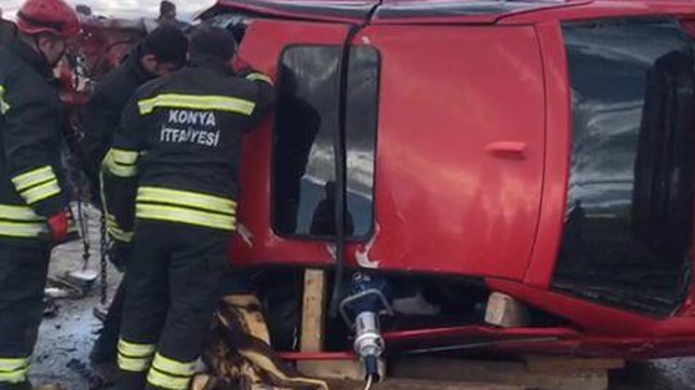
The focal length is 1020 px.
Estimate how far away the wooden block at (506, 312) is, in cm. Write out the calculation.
Edges: (484, 313), (528, 313)
Real span ≈ 17.3 cm
Span in pixels = 528 − 484 = 44 px
Depth = focal length × real span / span in pixels = 1020 × 17.3 / 44 = 401.0 cm
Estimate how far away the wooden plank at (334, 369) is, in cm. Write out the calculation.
Edges: (296, 367), (362, 370)
Real span ≈ 27.9 cm
Span in pixels = √((362 − 296)² + (370 − 367)²) = 66 px
Depth = focal length × real span / span in pixels = 1020 × 27.9 / 66 = 431.2 cm
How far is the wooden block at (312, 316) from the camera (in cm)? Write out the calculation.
Edges: (316, 268), (310, 353)
Real span ≈ 35.5 cm
Span in pixels = √((316 − 310)² + (353 − 268)²) = 85 px
Depth = focal length × real span / span in pixels = 1020 × 35.5 / 85 = 426.0 cm
